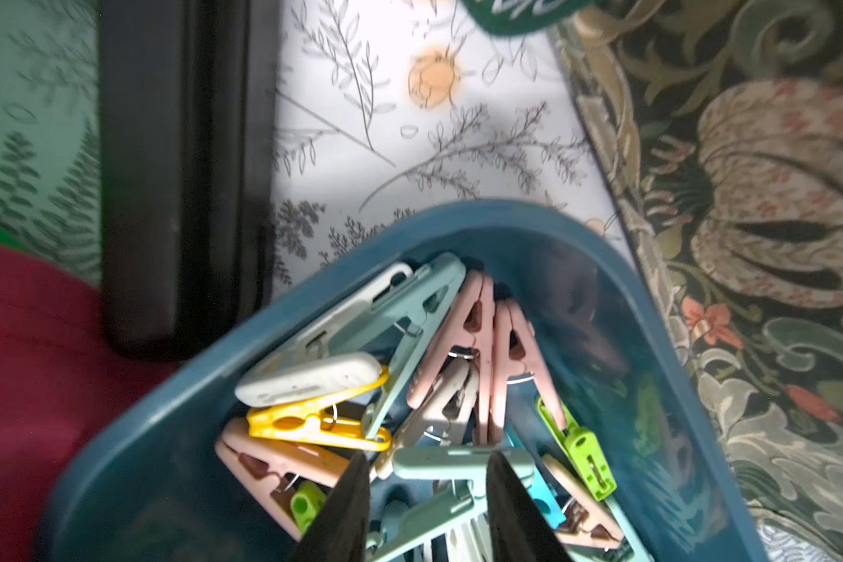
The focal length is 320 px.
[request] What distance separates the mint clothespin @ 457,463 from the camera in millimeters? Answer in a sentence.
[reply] Its depth is about 118 millimeters.
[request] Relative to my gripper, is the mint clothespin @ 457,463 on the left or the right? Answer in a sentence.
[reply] The answer is right.
